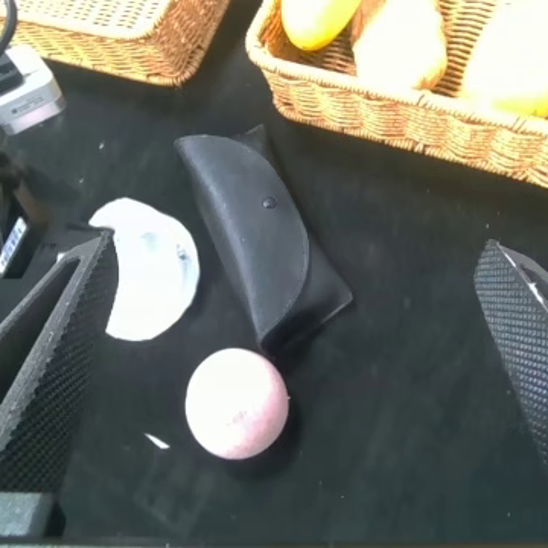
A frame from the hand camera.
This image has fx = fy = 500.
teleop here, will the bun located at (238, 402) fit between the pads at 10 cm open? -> Yes
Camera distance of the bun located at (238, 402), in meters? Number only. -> 0.304
